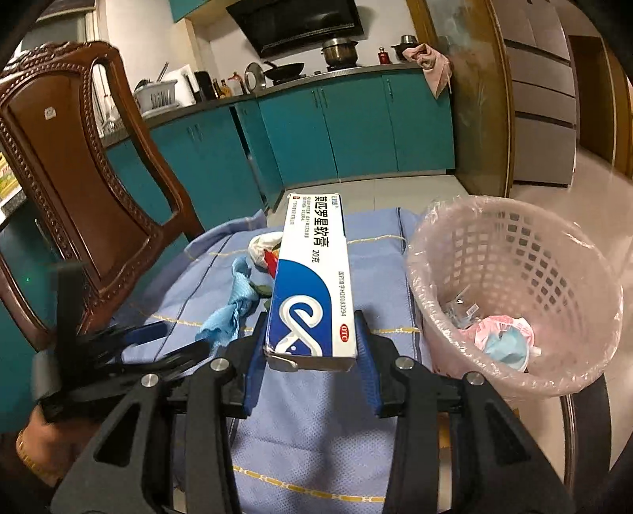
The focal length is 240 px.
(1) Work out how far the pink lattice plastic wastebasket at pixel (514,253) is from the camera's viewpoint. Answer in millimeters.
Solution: 276
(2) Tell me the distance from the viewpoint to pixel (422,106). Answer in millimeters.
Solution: 1202
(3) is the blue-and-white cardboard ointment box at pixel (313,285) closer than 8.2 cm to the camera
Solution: no
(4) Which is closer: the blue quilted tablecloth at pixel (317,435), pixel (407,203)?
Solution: blue quilted tablecloth at pixel (317,435)
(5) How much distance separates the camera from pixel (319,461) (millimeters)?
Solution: 134
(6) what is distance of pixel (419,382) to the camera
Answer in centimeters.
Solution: 6.5
